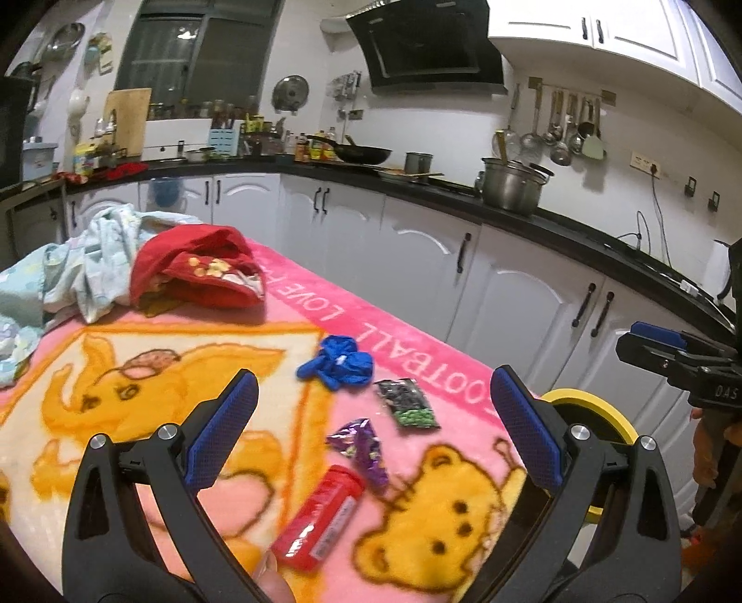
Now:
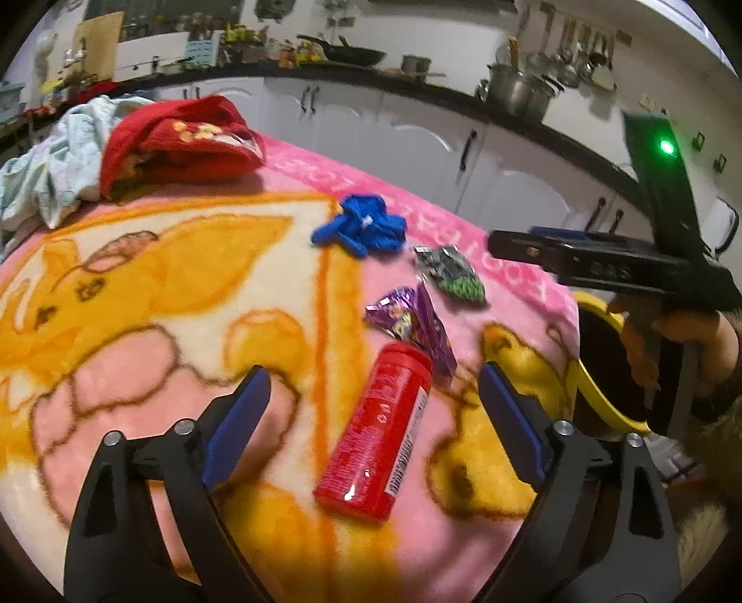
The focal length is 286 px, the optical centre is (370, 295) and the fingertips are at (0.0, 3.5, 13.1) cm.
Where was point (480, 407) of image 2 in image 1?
[408, 509]
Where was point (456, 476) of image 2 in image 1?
[375, 556]
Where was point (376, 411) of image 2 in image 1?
[312, 508]
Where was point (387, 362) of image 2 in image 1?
[328, 478]
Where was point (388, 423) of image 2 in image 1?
[317, 516]
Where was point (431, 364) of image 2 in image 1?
[363, 481]
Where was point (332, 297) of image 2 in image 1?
[306, 424]
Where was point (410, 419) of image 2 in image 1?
[336, 515]
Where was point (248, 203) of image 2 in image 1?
[250, 334]
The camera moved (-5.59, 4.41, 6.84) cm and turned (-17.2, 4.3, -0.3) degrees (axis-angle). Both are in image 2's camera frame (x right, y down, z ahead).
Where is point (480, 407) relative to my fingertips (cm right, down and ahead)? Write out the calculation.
Same point in image 1: (408, 509)
Lens distortion: noticeable, but triangulation still works here
With the camera's turn undone = (408, 509) rotated by (17.2, -4.3, 0.3) degrees = (381, 396)
Disparity in x = 381 - 480 = -99 px
Pixels from centre = 381 - 370 = 11 px
Depth = (focal length * move right - pixels from centre * move ahead) / disparity = (286 * (-5.59) - 11 * 6.84) / (-99) = (-1598.74 - 75.24) / (-99) = -1673.98 / (-99) = 16.9 cm
Right of the camera: about 7.3 cm
Down from the camera: about 7.5 cm
Offset = (right, down, depth) - fingertips = (7.3, 7.5, 16.9) - (0.0, 3.5, 13.1) = (7.3, 4.0, 3.8) cm
Is that point where the fingertips would close? no
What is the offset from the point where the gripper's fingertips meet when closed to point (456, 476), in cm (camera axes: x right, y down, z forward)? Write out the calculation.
Same point in image 1: (375, 556)
Lens distortion: too large to triangulate
Depth: about 12.5 cm
Right of the camera: about 4.5 cm
Down from the camera: about 9.7 cm
Offset = (right, down, depth) - fingertips = (4.5, 9.7, 12.5) - (0.0, 3.5, 13.1) = (4.5, 6.2, -0.6) cm
Is that point where the fingertips would close? no
